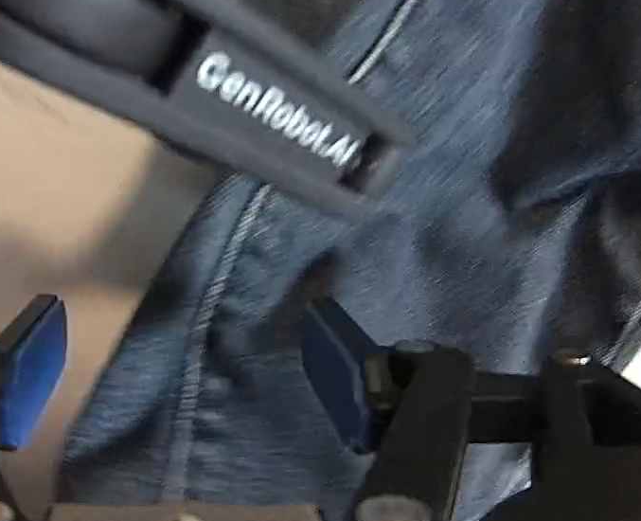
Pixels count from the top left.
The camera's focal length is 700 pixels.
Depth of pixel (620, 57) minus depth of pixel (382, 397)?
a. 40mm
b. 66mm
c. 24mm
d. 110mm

d. 110mm

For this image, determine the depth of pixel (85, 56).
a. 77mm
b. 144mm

a. 77mm

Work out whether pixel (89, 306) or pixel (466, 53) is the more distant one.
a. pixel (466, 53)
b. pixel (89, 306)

b. pixel (89, 306)

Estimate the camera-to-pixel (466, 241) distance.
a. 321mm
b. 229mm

b. 229mm

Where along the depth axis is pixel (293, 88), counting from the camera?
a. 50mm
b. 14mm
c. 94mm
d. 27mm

c. 94mm

